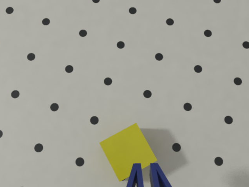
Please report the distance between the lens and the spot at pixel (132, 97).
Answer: Around 273 millimeters.
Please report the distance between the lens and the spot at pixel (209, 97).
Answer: Around 276 millimeters.
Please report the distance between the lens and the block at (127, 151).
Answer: Around 229 millimeters.
